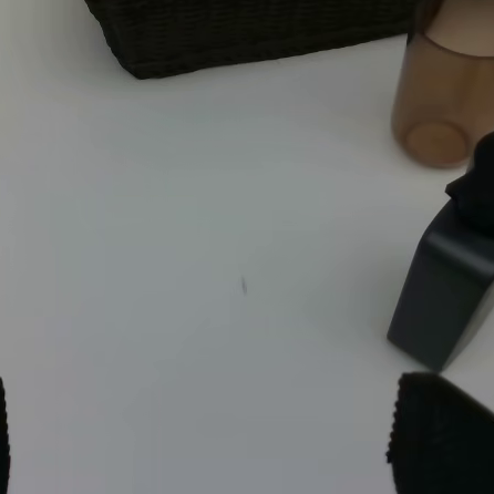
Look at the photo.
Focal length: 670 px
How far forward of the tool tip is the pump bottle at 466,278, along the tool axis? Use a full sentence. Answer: The approach depth from the fingertips to the pump bottle at 466,278 is about 148 millimeters.
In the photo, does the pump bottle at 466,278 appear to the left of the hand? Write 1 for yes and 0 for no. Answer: 0
